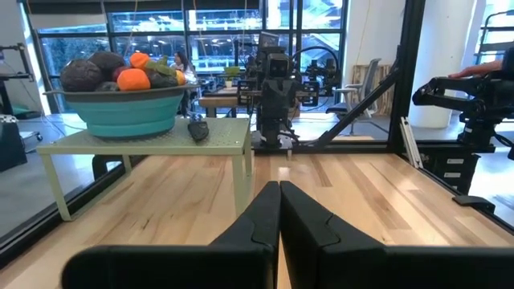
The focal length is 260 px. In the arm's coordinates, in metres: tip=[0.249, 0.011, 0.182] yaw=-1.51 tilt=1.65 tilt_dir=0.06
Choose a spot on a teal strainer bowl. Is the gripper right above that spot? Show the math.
Teal strainer bowl: at (120, 112)
Where the gripper would land: below the image
Error right in the image ≈ -0.216 m
Error up in the image ≈ 0.281 m
Image right, in the arm's axes = (cos(yaw), sin(yaw)) = (cos(-1.51), sin(-1.51)) = (0.061, -0.998)
Image up, in the arm's axes = (-sin(yaw), cos(yaw)) = (0.998, 0.061)
Move = error right × image right + error up × image up = -0.216 × (0.061, -0.998) + 0.281 × (0.998, 0.061) = (0.267, 0.233) m
Goal = tip + move = (0.249, 0.011) + (0.267, 0.233) = (0.516, 0.244) m
Distance to move = √(0.267² + 0.233²) = 0.354 m
Lined up (within 0.02 m)? 0.354 ≥ 0.02, so no
